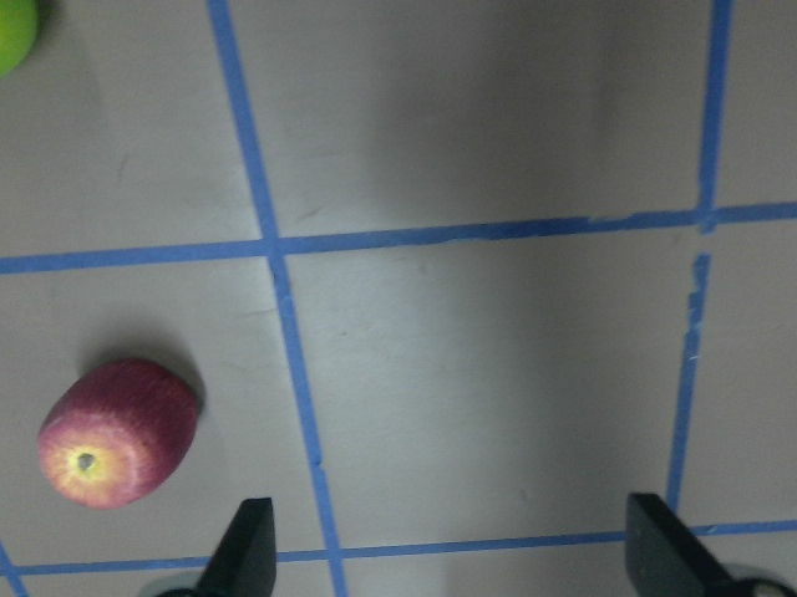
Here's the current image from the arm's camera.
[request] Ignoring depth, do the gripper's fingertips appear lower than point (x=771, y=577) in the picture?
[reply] No.
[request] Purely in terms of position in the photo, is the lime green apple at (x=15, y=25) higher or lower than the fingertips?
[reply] In the photo, the lime green apple at (x=15, y=25) appears higher than the fingertips.
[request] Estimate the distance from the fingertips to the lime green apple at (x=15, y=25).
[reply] Around 268 millimetres, I'd say.
